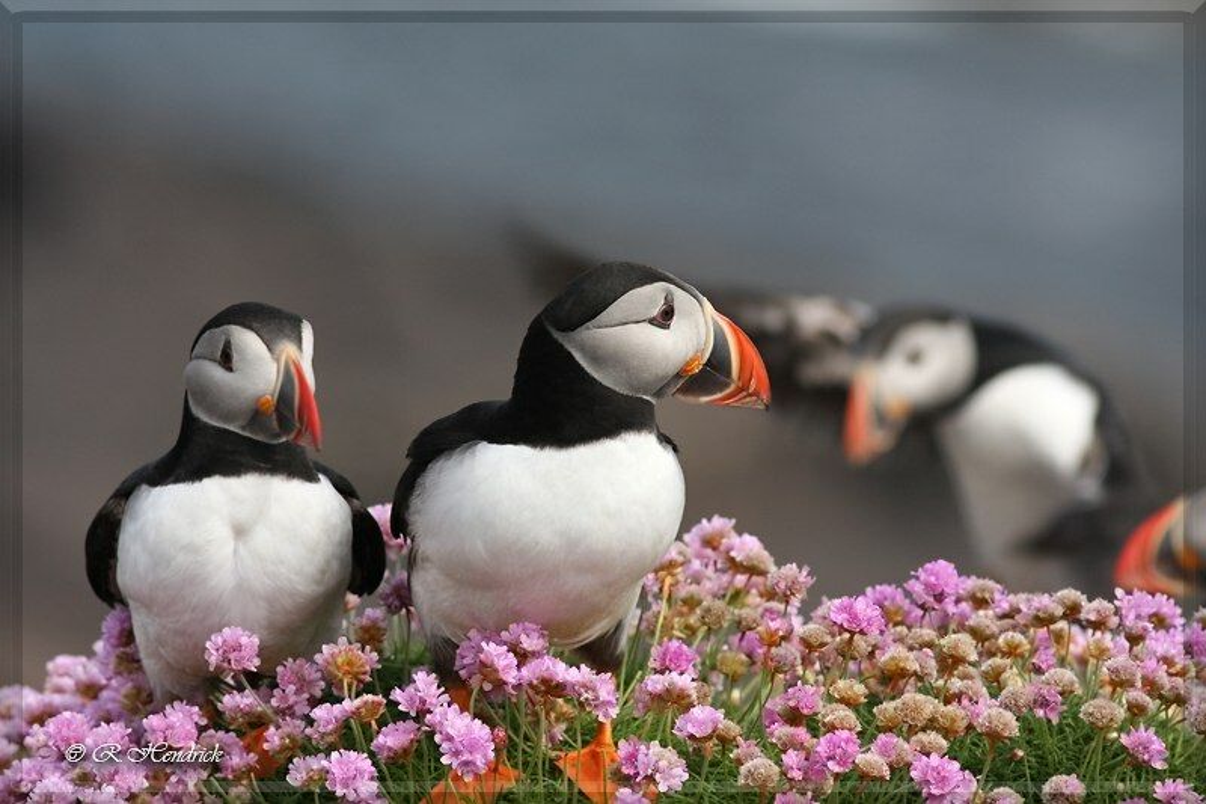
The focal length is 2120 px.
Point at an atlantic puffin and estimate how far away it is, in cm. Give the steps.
Location: (569, 471)
Edges: (451, 679), (673, 276)
Span in the image = √((673 - 451)² + (679 - 276)²) = 460 px
True span ≈ 17.0 cm
Distance from the camera = focal length · true span / span in the image = 2120 · 17.0 / 460 = 78.3 cm
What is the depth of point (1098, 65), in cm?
103.7
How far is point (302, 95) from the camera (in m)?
1.040
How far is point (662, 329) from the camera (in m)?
0.775
